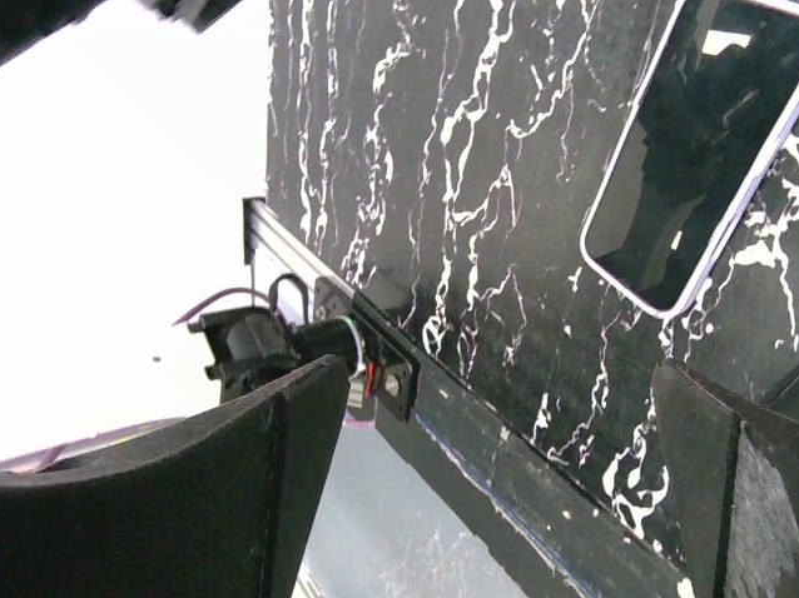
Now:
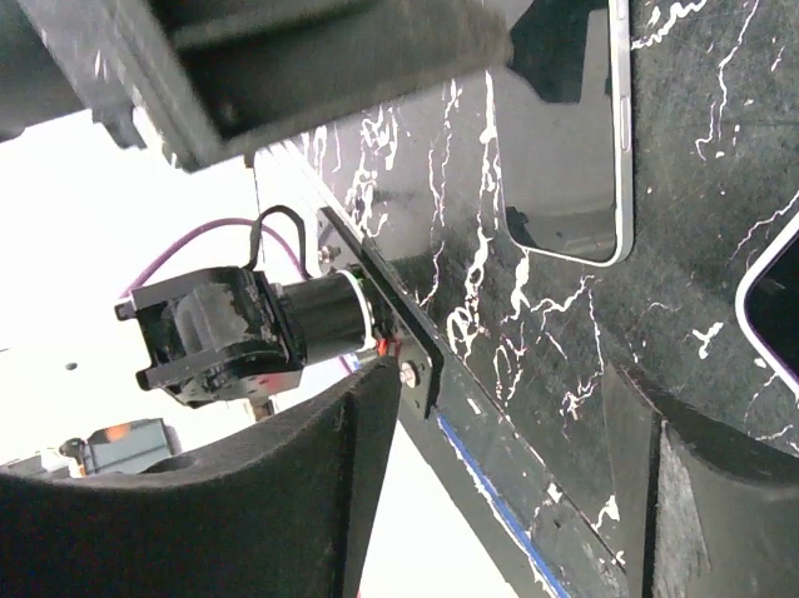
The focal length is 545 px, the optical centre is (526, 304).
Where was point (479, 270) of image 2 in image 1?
[444, 284]
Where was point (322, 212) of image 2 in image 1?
[319, 280]
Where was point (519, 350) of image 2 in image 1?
[475, 332]
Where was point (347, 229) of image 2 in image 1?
[340, 289]
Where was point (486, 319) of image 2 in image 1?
[452, 318]
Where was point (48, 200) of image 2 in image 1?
[86, 288]
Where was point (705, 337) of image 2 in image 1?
[575, 279]
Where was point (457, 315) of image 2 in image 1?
[430, 324]
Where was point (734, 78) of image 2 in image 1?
[569, 143]
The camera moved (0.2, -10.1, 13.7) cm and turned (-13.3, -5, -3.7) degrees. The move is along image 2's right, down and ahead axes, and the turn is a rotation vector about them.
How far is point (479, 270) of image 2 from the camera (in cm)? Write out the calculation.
In image 1: (444, 284)
Lens distortion: small
Corrected for the turn = (444, 284) rotated by (13.3, 5, 3.7) degrees = (496, 151)
Shift in y = 151 - 270 = -119 px
Pixels from centre = 151 - 304 = -153 px
Depth = (focal length * move down - pixels from centre * move ahead) / shift = (545 * (-10.1) - (-153) * 13.7) / (-119) = (-5504.5 - (-2096.1)) / (-119) = -3408.4 / (-119) = 28.6 cm
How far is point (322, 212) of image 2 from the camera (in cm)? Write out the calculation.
In image 1: (319, 280)
Lens distortion: small
Corrected for the turn = (319, 280) rotated by (13.3, 5, 3.7) degrees = (371, 140)
Shift in y = 140 - 212 = -72 px
Pixels from centre = 140 - 304 = -164 px
Depth = (focal length * move down - pixels from centre * move ahead) / shift = (545 * (-10.1) - (-164) * 13.7) / (-72) = (-5504.5 - (-2246.8)) / (-72) = -3257.7 / (-72) = 45.2 cm
